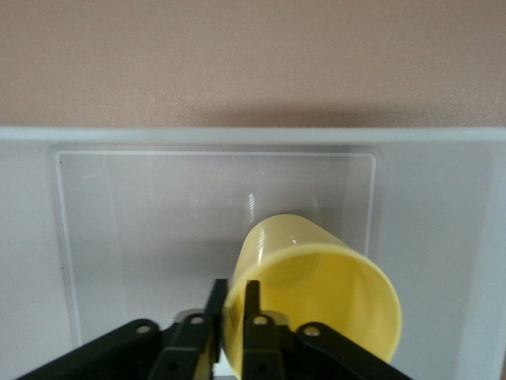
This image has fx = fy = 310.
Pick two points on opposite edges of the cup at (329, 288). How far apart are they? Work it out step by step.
Physical size: about 8.1 cm
Edges: (226, 299), (391, 282)
Apparent size = sqrt((391 - 226)^2 + (299 - 282)^2) = 166 px
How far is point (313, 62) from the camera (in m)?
0.188
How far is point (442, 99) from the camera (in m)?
0.193
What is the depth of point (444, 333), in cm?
22.6
